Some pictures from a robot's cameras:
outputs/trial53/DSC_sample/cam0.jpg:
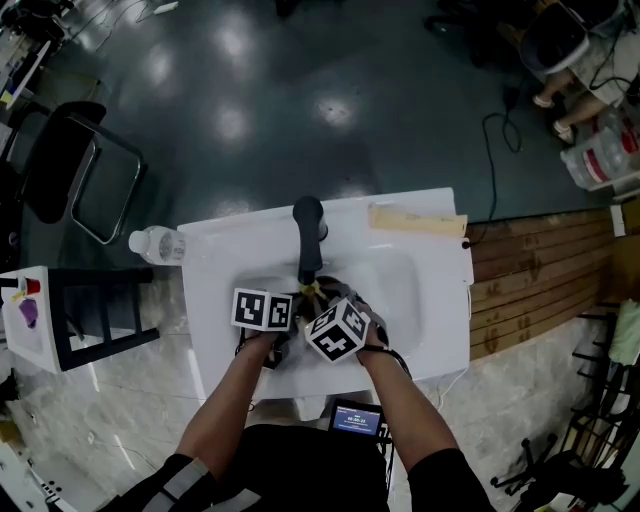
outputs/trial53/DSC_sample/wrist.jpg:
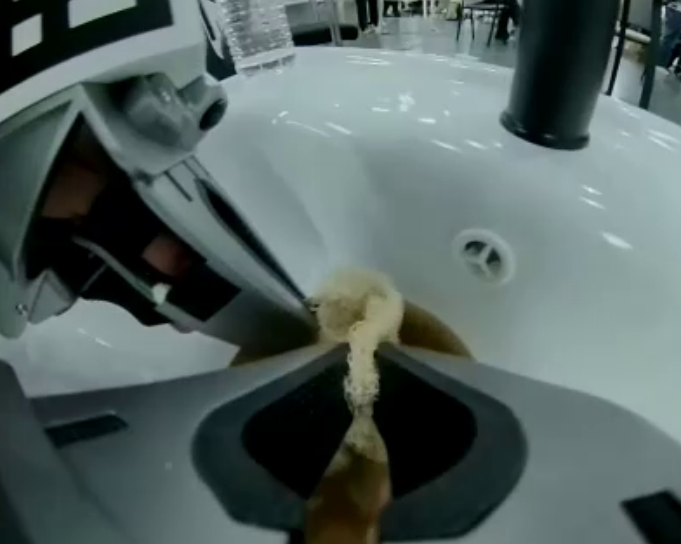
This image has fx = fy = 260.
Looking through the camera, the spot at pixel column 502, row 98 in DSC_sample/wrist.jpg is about 10.3cm away.
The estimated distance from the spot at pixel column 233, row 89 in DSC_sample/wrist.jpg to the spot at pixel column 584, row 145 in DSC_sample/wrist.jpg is 27.2cm.
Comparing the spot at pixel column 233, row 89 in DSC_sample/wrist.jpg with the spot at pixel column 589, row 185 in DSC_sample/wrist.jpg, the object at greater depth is the spot at pixel column 233, row 89 in DSC_sample/wrist.jpg.
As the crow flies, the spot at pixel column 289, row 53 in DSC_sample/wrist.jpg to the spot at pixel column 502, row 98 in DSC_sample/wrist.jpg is 21.0cm.
